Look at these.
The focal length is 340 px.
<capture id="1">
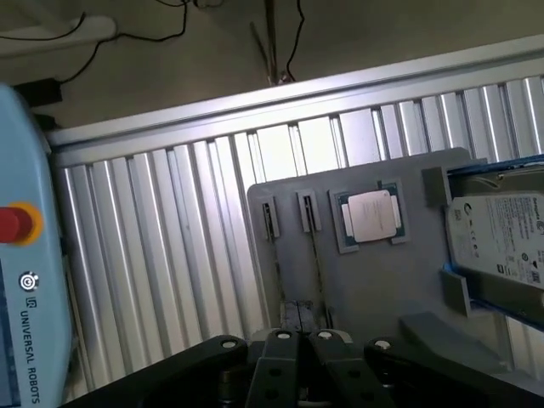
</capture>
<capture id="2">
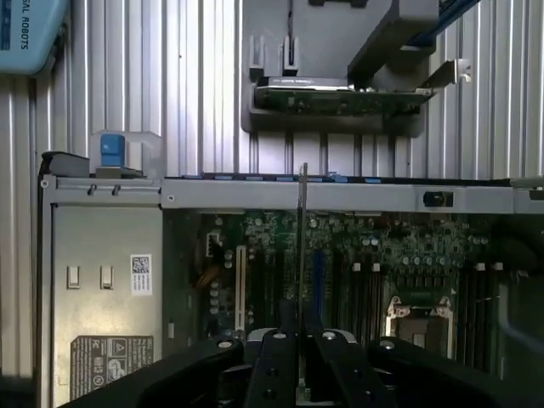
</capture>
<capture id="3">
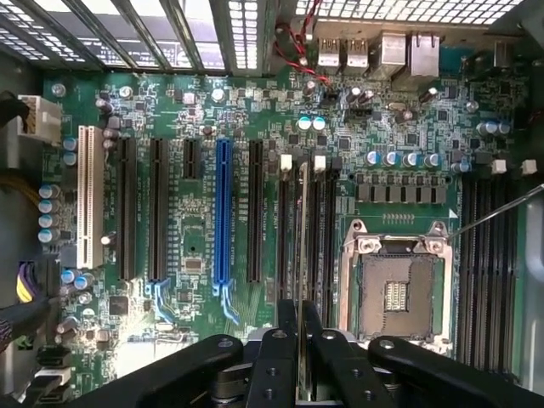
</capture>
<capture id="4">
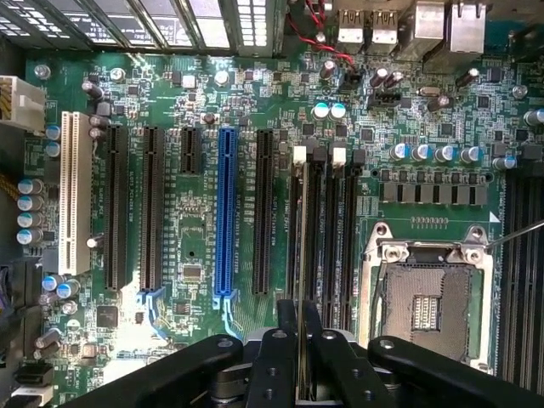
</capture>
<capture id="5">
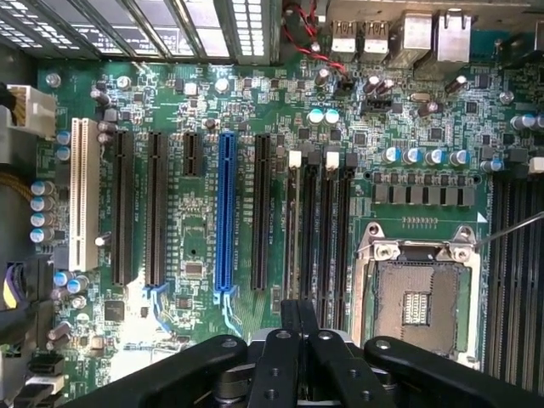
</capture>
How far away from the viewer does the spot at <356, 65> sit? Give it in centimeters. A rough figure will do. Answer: approx. 20cm
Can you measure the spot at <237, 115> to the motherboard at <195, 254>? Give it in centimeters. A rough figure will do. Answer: approx. 9cm
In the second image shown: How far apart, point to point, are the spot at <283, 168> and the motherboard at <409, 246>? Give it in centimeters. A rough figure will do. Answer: approx. 16cm
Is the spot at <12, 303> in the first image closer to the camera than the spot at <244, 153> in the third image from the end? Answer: no
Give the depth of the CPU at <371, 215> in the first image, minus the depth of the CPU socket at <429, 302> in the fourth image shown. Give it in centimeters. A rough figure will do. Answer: 10cm
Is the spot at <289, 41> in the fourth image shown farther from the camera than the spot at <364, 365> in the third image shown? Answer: yes
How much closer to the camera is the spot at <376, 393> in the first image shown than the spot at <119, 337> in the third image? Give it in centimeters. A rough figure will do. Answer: 14cm
